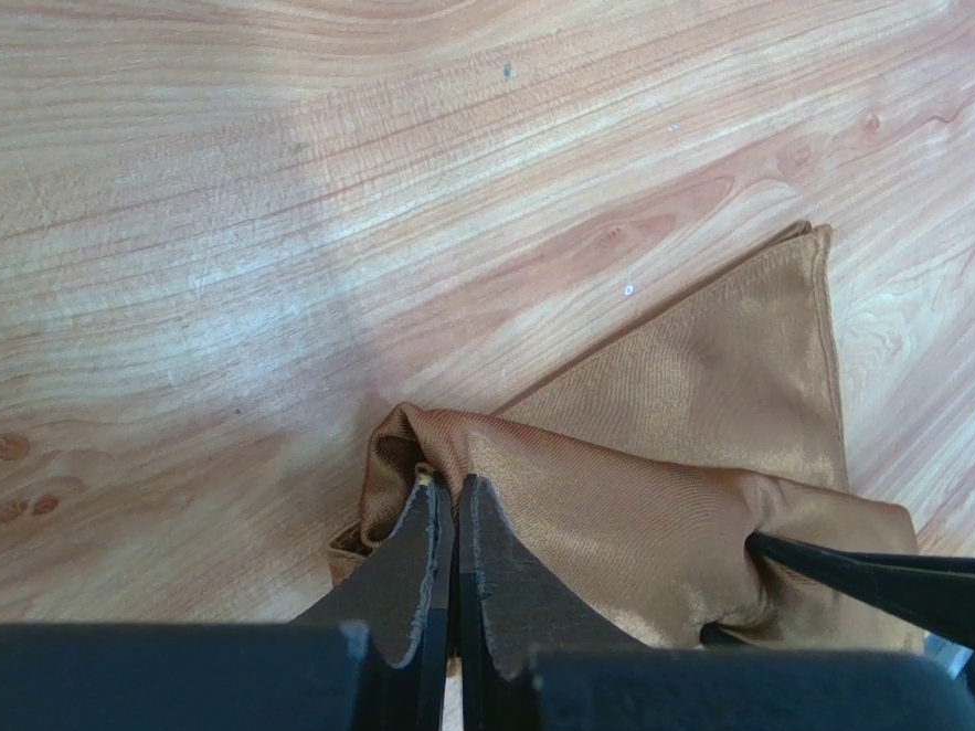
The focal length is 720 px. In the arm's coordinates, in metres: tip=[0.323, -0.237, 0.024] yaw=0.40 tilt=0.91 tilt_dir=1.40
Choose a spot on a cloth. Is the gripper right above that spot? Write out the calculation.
Cloth: pixel (668, 451)
Where the gripper would land: (416, 478)
Error right in the picture: about 0.086 m
Error up in the picture: about -0.004 m
Picture right, in the arm's axes = (cos(yaw), sin(yaw)) = (cos(0.40), sin(0.40)) = (0.921, 0.389)
Picture up, in the arm's axes = (-sin(yaw), cos(yaw)) = (-0.389, 0.921)
Move = error right * picture right + error up * picture up = 0.086 * (0.921, 0.389) + (-0.004) * (-0.389, 0.921) = (0.081, 0.030) m
Target = tip + move = (0.323, -0.237) + (0.081, 0.030) = (0.404, -0.207) m
Length of the move = sqrt(0.081^2 + 0.030^2) = 0.086 m
Lined up (within 0.02 m)? 0.086 >= 0.02, so no
